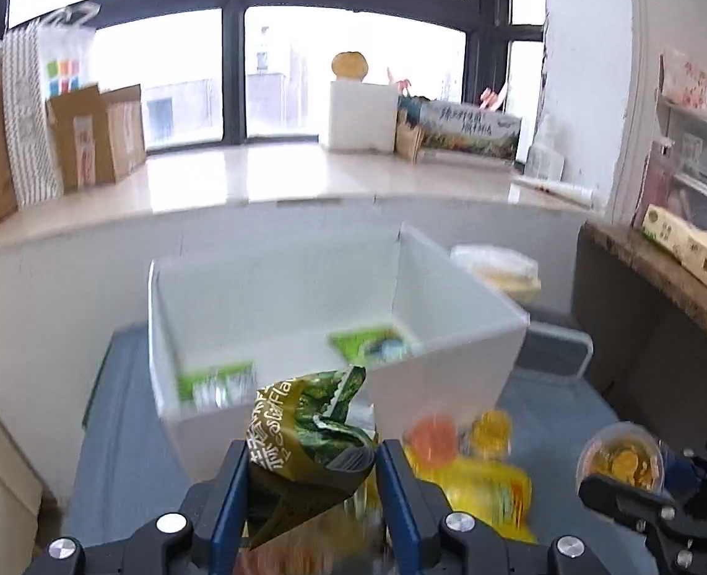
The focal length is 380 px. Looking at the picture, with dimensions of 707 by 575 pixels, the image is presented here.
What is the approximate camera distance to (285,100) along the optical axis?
37.48 inches

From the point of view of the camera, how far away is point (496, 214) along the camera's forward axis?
0.614m

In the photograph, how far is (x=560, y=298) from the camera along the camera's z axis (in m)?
0.768

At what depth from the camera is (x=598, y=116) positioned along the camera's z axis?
658 millimetres

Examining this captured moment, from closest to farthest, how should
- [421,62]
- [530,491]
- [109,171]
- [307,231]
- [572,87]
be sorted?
[530,491] < [307,231] < [109,171] < [572,87] < [421,62]

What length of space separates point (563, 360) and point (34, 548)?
1051 mm

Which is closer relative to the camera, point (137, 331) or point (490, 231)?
point (137, 331)

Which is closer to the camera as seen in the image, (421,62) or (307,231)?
(307,231)

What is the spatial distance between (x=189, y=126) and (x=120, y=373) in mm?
783

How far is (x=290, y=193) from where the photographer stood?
0.521 meters

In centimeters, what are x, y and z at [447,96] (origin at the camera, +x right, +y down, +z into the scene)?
(30.2, -61.0, 107.0)

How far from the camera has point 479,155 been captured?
88.7 centimetres

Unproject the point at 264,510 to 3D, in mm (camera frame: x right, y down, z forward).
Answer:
(-26, 67, 99)

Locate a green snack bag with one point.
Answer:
(317, 443)

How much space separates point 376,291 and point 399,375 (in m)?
0.228

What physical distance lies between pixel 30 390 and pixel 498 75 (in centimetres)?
141.6

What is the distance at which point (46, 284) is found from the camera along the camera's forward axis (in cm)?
42.3

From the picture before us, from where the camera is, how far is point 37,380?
1.570ft
